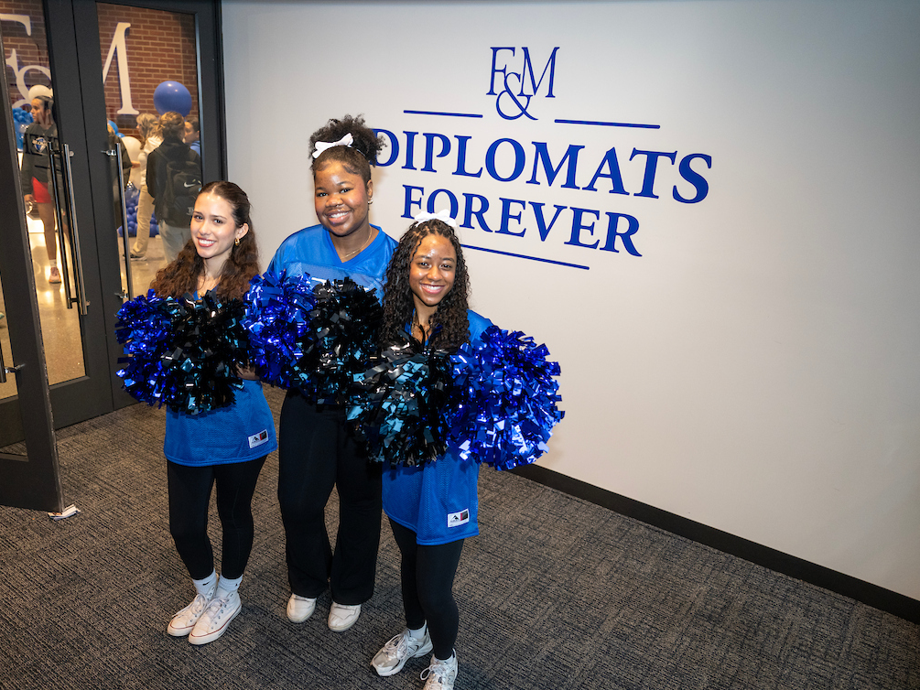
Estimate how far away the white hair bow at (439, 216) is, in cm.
203.2
